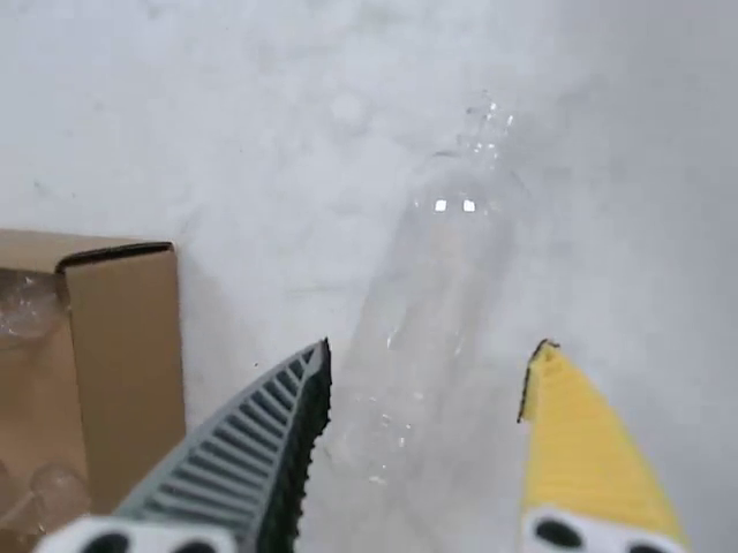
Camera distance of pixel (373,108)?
0.182 m
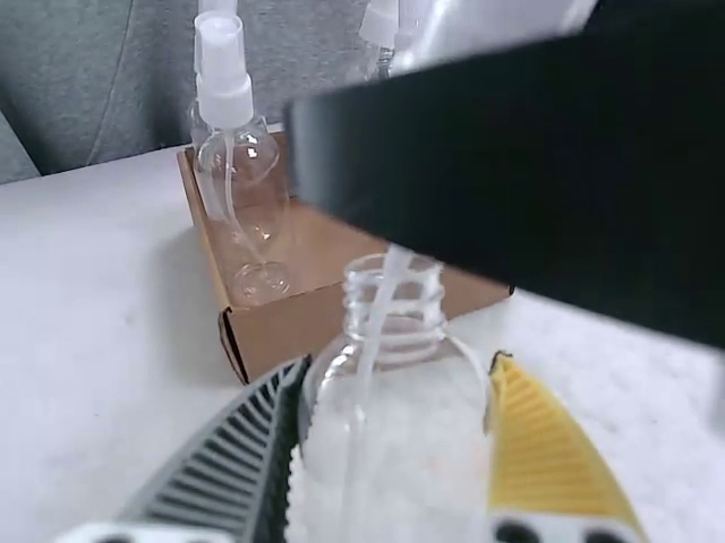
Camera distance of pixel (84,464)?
0.232 m
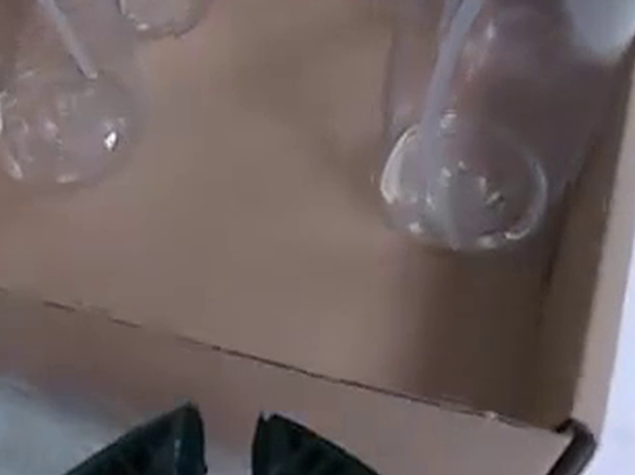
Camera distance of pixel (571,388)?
0.155 m
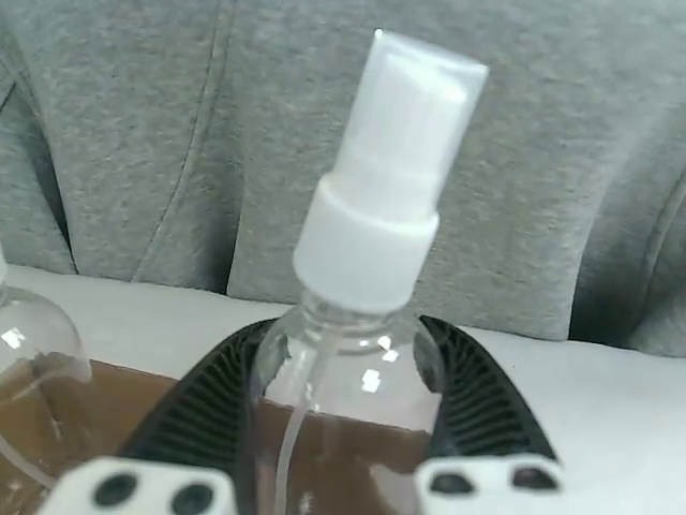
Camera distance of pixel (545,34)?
0.177 m
